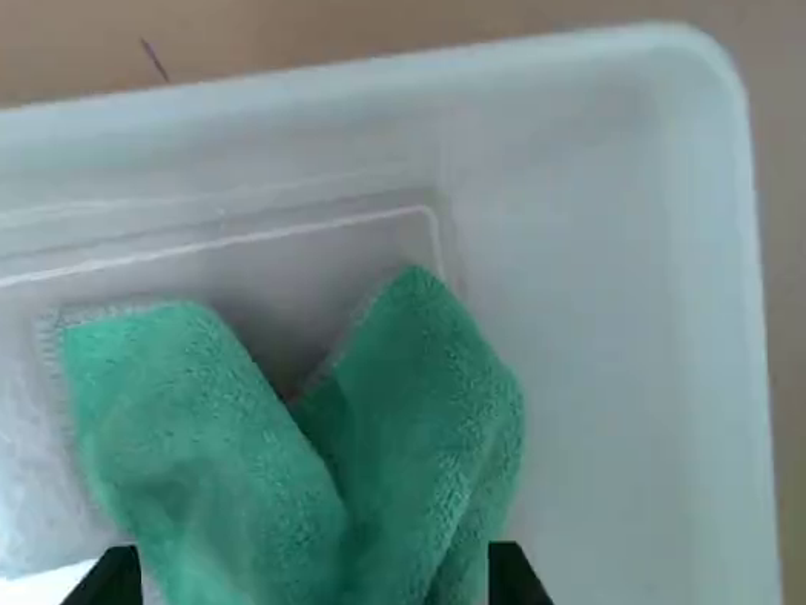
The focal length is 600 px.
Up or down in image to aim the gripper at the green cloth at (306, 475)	up
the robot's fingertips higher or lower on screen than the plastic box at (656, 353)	lower
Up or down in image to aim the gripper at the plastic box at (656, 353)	up
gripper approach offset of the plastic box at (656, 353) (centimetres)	6.7
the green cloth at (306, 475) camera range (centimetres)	15.0
